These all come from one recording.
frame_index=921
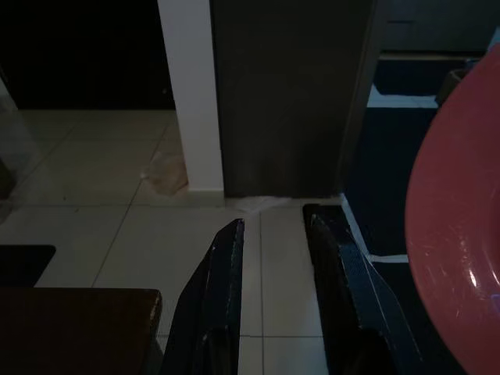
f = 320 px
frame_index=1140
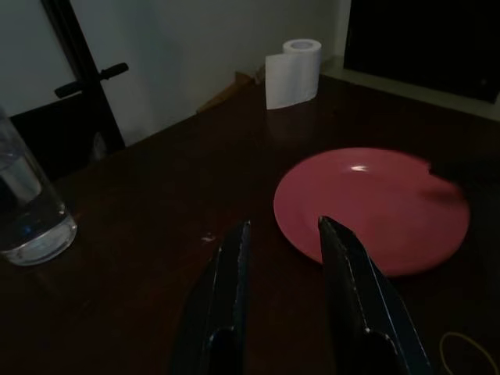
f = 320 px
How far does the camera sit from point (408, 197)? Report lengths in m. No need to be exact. About 0.39 meters
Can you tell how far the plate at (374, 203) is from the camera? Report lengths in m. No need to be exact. About 0.39 meters
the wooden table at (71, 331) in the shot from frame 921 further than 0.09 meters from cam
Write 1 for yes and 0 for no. 1
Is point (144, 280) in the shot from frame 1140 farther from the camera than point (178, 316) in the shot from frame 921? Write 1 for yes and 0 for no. 1
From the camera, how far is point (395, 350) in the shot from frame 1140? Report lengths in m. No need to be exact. About 0.06 meters
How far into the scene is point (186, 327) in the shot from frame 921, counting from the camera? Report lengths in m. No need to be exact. About 0.07 meters
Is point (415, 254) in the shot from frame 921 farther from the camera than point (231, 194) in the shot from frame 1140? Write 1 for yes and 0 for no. 0
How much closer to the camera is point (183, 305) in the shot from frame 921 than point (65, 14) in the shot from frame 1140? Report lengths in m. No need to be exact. 0.78 meters
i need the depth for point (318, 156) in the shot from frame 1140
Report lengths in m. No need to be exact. About 0.45 meters
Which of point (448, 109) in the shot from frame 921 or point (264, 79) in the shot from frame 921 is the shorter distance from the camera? Point (448, 109) in the shot from frame 921
